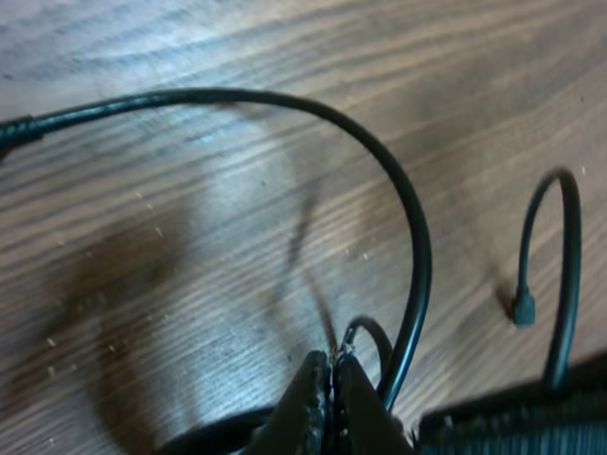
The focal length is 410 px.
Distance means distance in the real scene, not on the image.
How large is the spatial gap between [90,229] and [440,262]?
0.16 m

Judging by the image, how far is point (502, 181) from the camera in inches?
8.52

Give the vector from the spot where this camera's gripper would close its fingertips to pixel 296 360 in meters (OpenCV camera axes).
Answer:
(-0.010, 0.027, 0.094)

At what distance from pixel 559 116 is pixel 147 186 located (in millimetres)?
222

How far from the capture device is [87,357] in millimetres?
159

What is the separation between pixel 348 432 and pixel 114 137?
13.3 centimetres

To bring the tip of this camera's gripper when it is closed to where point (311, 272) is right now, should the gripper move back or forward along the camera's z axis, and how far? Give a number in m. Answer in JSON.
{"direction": "forward", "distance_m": 0.090}

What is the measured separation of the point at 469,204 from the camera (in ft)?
0.69

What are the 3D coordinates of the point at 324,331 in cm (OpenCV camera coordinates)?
(1.0, 4.9, 19.1)

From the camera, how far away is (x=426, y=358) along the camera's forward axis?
0.21 metres

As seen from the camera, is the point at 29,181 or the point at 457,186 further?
the point at 457,186

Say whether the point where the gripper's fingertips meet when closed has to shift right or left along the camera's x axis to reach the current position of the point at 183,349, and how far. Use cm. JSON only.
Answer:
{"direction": "left", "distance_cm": 5.5}

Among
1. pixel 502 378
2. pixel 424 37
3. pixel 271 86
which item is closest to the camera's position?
pixel 271 86

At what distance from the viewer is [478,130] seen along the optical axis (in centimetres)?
20.6

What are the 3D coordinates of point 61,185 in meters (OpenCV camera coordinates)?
(-0.083, -0.015, 0.149)

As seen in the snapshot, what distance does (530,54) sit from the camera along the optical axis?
21.1 cm

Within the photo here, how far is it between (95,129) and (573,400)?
6.42 inches

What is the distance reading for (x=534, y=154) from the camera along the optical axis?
0.728 ft

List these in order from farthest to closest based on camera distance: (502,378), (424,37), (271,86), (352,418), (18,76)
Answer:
(502,378), (424,37), (271,86), (18,76), (352,418)

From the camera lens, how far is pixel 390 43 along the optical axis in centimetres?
18.3

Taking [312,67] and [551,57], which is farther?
[551,57]

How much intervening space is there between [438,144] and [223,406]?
157 millimetres

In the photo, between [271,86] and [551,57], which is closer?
[271,86]

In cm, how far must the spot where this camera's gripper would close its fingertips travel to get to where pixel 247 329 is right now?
9.0

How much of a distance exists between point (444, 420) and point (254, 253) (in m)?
0.10

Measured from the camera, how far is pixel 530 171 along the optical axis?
22.2cm

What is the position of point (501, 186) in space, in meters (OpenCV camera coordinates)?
(0.109, -0.023, 0.217)
